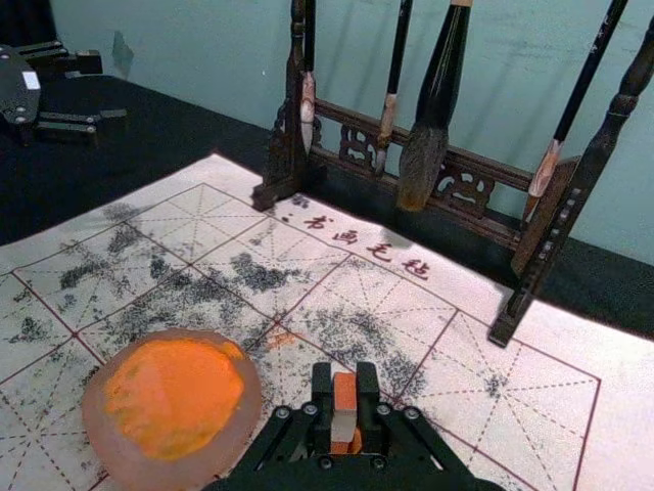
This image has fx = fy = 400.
**Question:** Pixel x=430, y=265: less than 50 centimeters from camera? (Y/N)
**Answer:** Y

**Question:** The orange-ended block near x=343, y=393: less than 8 centimeters from camera? (Y/N)
**Answer:** N

**Question:** Pixel x=224, y=342: less than 40 centimeters from camera? (Y/N)
**Answer:** Y

**Question:** Pixel x=338, y=333: less than 10 centimeters from camera? (Y/N)
**Answer:** N

**Question:** Pixel x=218, y=414: less than 15 centimeters from camera? (Y/N)
**Answer:** N

**Question:** Pixel x=370, y=347: less than 68 centimeters from camera? (Y/N)
**Answer:** Y

